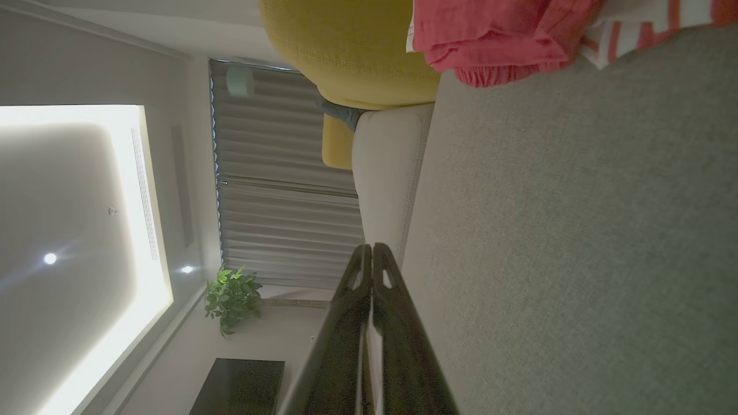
Query: What depth does the camera see the point at (628, 131) at?
Result: Approximately 4.7 inches
Query: Checking: how far is the point at (612, 83) from my camera right now?
Result: Approximately 5.0 inches
Query: Say which is more distant from the camera: the point at (205, 116) or the point at (128, 27).
Result: The point at (205, 116)
Query: Does the camera see the point at (241, 306) from a shorter distance than the point at (629, 132)? Return a boolean.
Result: False
Query: Give the depth of the point at (480, 355) relative to the camera.
Result: Approximately 8.4 inches
Query: If you stretched a string from the point at (128, 27) straight to the point at (612, 83), how long would it be?
Result: Approximately 115.4 inches
Query: What is the Euclidean distance between the point at (628, 131) and the point at (205, 116)?
Result: Approximately 164.7 inches
Query: Give an estimate of the distance between the point at (629, 132) and the point at (480, 355).
Result: Approximately 6.7 inches
